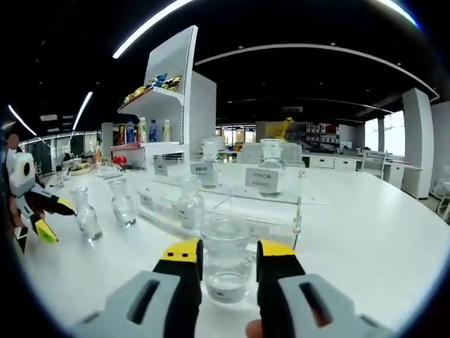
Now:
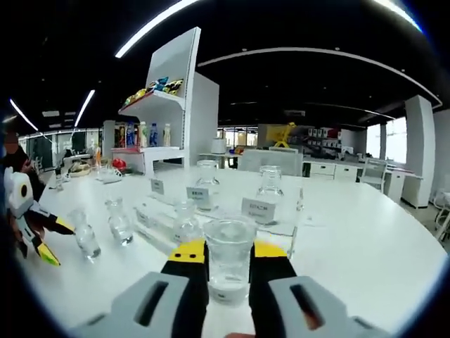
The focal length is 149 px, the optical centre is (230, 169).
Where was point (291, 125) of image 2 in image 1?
[289, 121]
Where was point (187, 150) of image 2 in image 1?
[187, 145]
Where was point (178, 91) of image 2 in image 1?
[176, 87]
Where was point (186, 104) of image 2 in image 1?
[185, 100]
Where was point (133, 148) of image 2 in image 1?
[134, 144]
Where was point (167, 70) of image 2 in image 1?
[165, 67]
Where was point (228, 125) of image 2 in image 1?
[226, 123]
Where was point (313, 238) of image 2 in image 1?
[317, 216]
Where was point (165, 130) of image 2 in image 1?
[165, 126]
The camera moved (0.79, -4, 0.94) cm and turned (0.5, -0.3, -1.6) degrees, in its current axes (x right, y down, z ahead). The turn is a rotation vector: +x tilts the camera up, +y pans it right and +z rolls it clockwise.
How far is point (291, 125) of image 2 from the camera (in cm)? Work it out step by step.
Same point in image 1: (289, 121)
Lens distortion: too large to triangulate
Estimated depth ≈ 227.3 cm
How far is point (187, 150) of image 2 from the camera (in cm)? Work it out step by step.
Same point in image 1: (187, 145)
Lens distortion: small
Corrected for the turn = (187, 145) rotated by (-0.5, 0.3, 1.6) degrees = (189, 145)
Shift in y = 145 − 150 = -5 px, too small to triangulate
Estimated depth ≈ 110.4 cm
